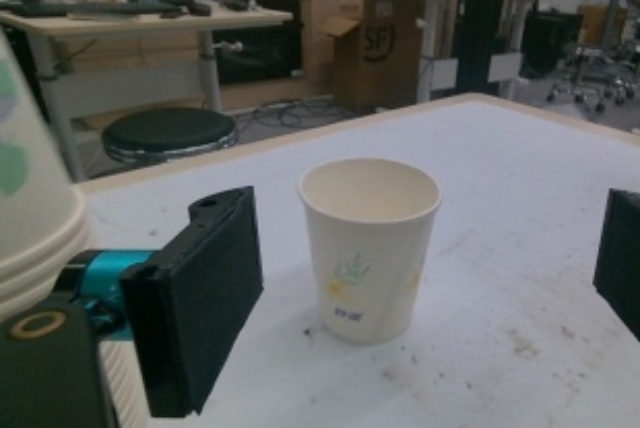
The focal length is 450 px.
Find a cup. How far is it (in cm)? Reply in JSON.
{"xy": [370, 242], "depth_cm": 19.8}
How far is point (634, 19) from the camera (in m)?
3.80
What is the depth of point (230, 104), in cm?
256.8
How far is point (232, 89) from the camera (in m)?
2.55
